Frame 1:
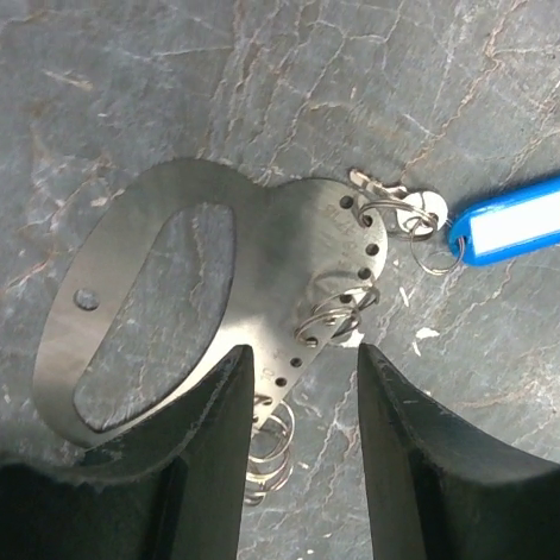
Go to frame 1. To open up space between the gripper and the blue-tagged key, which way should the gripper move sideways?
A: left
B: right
A

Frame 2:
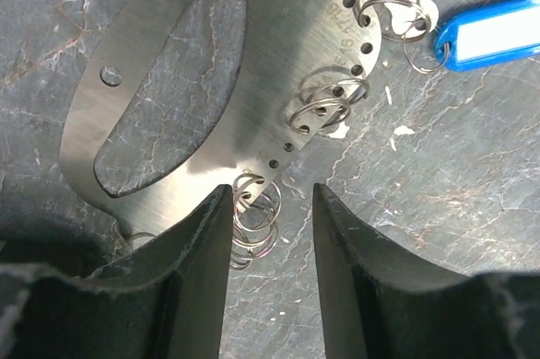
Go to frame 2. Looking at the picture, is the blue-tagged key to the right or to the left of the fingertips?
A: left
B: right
B

